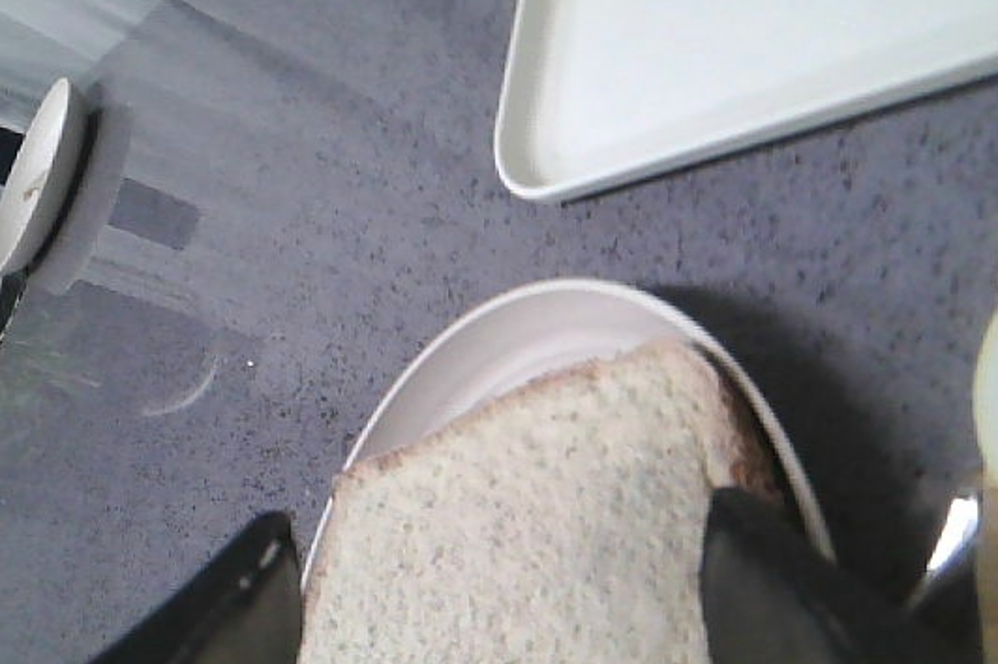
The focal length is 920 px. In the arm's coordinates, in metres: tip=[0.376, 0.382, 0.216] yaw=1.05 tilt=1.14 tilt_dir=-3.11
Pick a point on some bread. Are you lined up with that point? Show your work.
Bread: pixel (505, 625)
Where the gripper would land, going straight down: (926, 659)
Gap right in the image: about -0.054 m
Gap up in the image: about 0.008 m
Image right, in the arm's axes = (cos(yaw), sin(yaw)) = (cos(1.05), sin(1.05)) = (0.498, 0.867)
Image up, in the arm's axes = (-sin(yaw), cos(yaw)) = (-0.867, 0.498)
Move = gap right * image right + gap up * image up = -0.054 * (0.498, 0.867) + 0.008 * (-0.867, 0.498) = (-0.034, -0.043) m
New position = tip + move = (0.376, 0.382) + (-0.034, -0.043) = (0.342, 0.339) m
Distance to move = sqrt((-0.034)^2 + (-0.043)^2) = 0.055 m
Lined up (within 0.02 m)? 0.055 >= 0.02, so no
